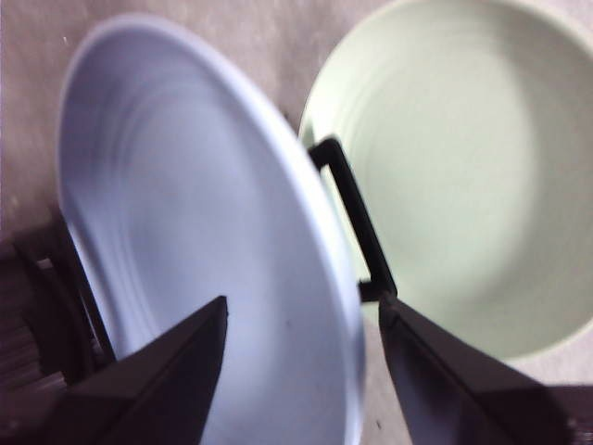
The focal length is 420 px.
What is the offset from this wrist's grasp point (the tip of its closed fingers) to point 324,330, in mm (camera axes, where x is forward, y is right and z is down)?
(11, 6, 5)

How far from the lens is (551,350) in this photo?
0.202m

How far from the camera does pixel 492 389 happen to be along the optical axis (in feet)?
0.249

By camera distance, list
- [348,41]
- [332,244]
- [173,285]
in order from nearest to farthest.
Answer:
1. [332,244]
2. [173,285]
3. [348,41]

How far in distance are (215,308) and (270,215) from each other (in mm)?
42

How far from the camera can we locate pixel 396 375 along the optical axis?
0.116 meters

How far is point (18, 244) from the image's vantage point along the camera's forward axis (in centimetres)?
22.8

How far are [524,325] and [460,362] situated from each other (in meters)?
0.152

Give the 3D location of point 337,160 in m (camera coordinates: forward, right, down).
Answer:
(0.257, 0.021, -0.038)

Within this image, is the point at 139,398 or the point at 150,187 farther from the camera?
the point at 150,187

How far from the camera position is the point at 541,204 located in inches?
8.14

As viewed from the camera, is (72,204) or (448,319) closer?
(72,204)

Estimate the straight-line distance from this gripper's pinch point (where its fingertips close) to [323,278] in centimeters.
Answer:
1.5

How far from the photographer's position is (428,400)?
95mm

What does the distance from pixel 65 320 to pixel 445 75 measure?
0.802 ft

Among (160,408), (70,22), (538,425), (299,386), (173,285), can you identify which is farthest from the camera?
(70,22)

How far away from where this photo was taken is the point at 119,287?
0.740 feet

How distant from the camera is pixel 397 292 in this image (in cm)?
27.3

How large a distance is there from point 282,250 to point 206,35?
244 millimetres

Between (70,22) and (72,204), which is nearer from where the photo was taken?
(72,204)

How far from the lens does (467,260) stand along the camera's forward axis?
240 mm

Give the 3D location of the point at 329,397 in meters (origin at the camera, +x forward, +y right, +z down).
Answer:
(0.135, 0.008, 0.056)

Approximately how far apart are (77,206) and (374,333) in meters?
0.224

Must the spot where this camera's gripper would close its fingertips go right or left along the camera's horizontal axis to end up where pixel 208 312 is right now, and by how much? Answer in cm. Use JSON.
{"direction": "left", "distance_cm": 2.7}

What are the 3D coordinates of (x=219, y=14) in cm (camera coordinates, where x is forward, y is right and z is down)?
(33.3, -6.6, -16.4)

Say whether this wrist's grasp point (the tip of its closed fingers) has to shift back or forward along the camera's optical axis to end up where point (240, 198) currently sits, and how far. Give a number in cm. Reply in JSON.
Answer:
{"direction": "forward", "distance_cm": 3.5}

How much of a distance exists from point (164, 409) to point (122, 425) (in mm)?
15
